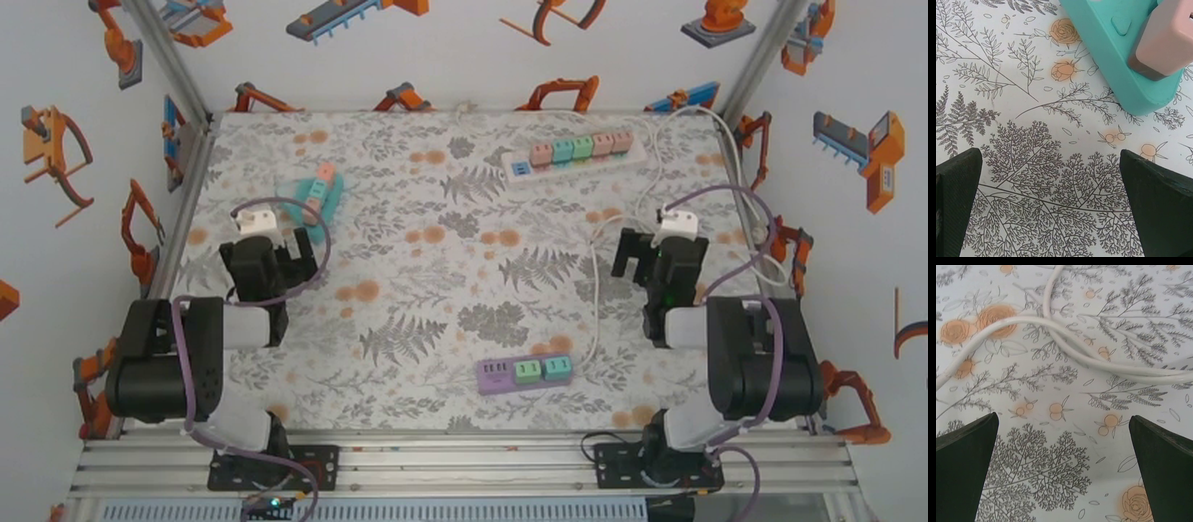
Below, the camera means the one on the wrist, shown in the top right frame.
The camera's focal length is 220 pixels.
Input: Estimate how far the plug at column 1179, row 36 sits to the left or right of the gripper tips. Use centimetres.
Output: right: 6.3
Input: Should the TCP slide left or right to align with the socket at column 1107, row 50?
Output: right
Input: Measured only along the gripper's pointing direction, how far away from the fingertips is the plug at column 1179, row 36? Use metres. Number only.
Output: 0.022
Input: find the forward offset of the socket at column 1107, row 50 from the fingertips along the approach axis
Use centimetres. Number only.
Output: 5.9
